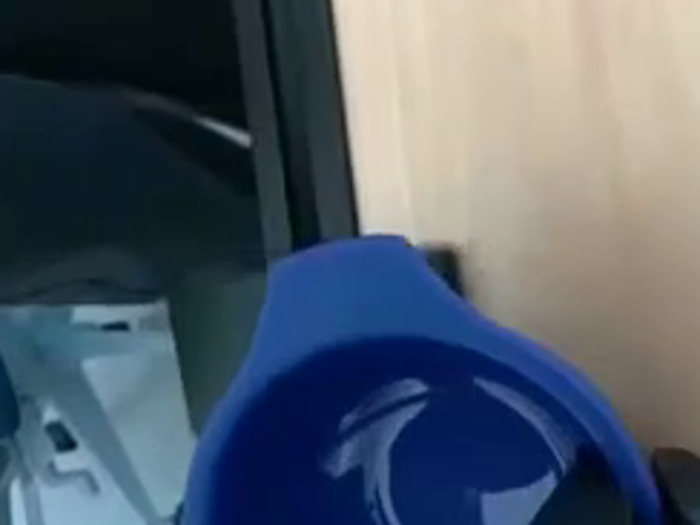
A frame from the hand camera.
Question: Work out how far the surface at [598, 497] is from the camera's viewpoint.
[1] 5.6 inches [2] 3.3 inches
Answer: 2

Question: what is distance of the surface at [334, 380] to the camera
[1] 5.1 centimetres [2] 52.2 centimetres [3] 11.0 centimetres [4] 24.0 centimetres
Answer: 3

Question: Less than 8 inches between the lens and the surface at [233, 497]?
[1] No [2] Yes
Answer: 2

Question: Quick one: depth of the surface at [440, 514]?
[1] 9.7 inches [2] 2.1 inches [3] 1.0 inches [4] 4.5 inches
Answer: 4

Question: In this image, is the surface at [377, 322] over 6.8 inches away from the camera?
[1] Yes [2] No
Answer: 2

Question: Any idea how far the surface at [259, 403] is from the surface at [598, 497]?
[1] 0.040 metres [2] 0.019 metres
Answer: 1

